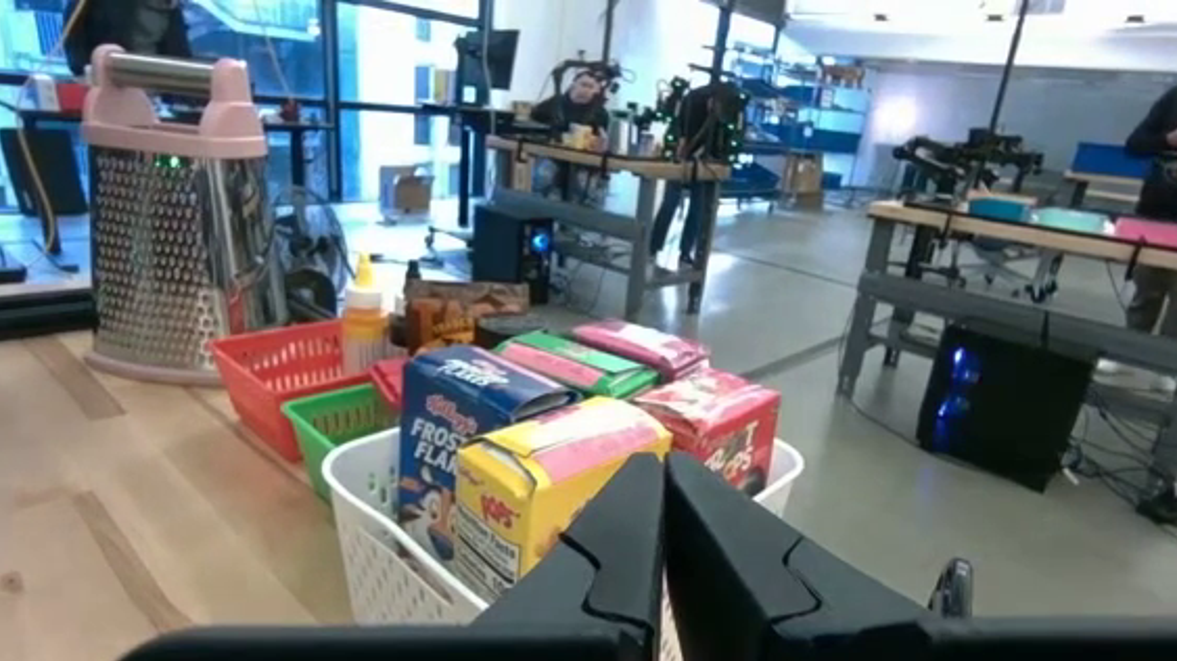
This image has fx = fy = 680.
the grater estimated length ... 25 centimetres.
